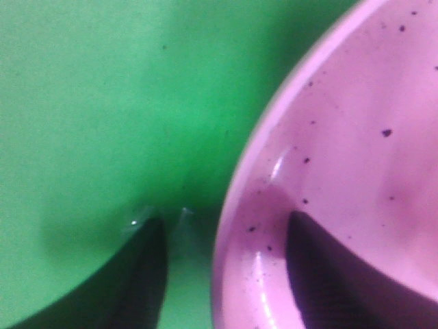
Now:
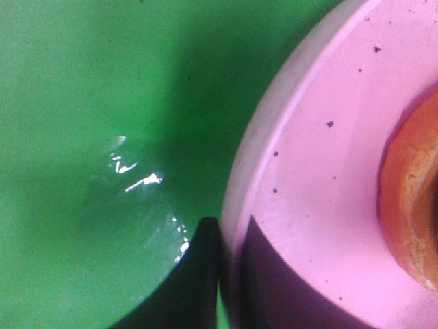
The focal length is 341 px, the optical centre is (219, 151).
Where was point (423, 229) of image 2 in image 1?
out of view
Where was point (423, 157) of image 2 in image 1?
out of view
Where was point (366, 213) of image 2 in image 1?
out of view
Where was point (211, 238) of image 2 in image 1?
on the gripper
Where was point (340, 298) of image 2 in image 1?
out of view
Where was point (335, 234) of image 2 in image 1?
out of view
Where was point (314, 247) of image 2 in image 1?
out of view
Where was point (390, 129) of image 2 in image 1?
out of view
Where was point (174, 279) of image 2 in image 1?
on the gripper
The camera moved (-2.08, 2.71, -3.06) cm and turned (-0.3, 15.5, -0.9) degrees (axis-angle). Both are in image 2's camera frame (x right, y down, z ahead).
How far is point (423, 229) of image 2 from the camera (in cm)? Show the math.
Match in image 1: out of view, so can't triangulate
Depth ≈ 14.0 cm
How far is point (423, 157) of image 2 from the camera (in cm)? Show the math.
Match in image 1: out of view, so can't triangulate
Depth ≈ 13.4 cm
